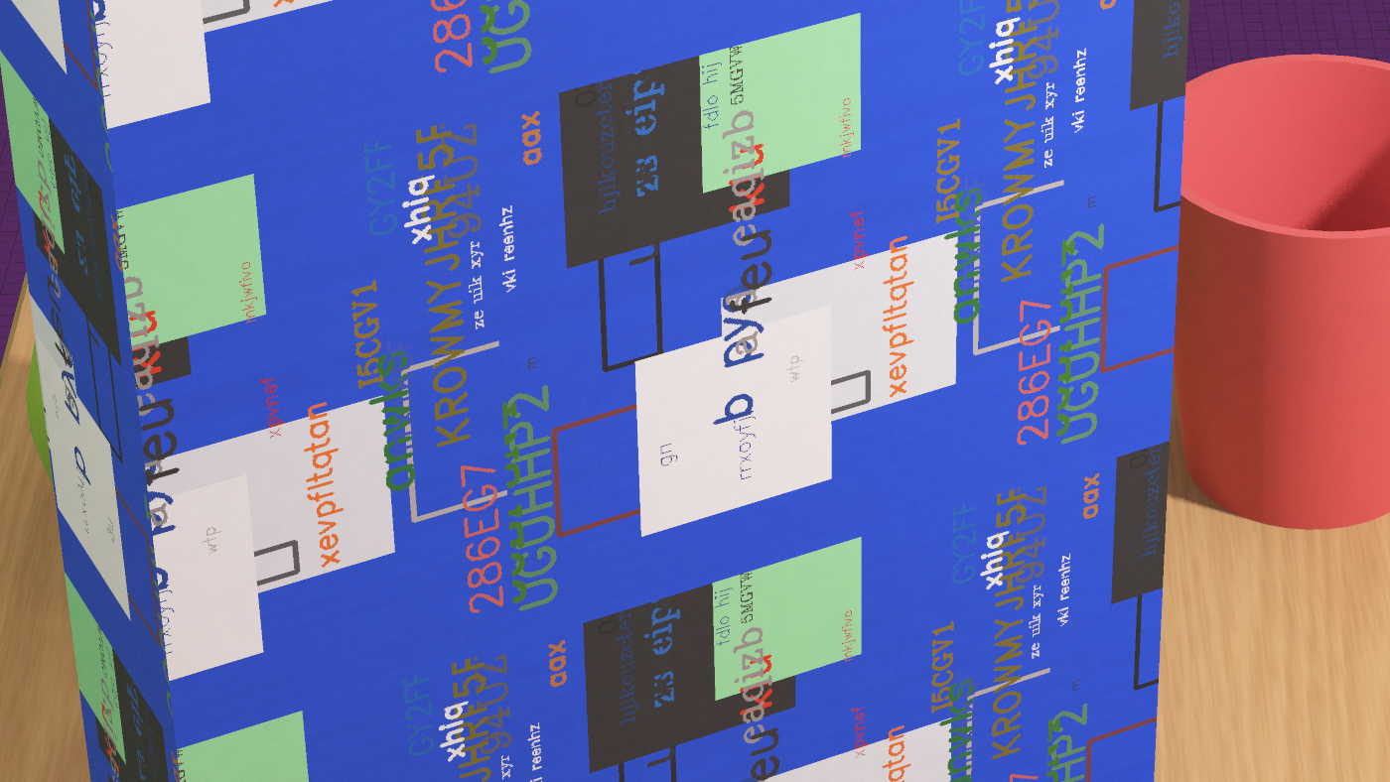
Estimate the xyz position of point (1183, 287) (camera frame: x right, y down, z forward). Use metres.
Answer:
(0.112, -0.024, 1.039)

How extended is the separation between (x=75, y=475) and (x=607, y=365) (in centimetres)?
9.2

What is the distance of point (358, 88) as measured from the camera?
2.277 ft

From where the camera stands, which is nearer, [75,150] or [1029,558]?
[75,150]

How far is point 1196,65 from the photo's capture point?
2869 millimetres

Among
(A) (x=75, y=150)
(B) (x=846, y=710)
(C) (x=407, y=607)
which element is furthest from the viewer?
(B) (x=846, y=710)

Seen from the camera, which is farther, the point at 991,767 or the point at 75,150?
the point at 991,767

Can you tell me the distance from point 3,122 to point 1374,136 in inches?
73.75

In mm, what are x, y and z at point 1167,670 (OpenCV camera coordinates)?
(107, 63, 1021)

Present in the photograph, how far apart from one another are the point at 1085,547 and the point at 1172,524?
0.255 m

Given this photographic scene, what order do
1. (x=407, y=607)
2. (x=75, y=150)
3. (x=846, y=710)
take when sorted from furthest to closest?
(x=846, y=710), (x=407, y=607), (x=75, y=150)

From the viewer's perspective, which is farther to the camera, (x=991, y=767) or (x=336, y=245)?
(x=991, y=767)

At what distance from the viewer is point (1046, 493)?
804mm

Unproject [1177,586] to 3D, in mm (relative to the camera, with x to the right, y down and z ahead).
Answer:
(112, 45, 1047)

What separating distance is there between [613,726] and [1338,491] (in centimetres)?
31.8

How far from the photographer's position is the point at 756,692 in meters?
0.797

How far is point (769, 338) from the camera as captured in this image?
757 millimetres

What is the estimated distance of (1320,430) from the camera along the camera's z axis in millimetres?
1042

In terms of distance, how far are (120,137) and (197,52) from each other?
0.017 m

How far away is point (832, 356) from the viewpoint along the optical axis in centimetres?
76.5

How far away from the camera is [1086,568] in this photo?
81.8 cm

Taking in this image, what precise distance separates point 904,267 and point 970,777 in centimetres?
11.7

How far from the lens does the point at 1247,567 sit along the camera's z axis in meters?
1.052
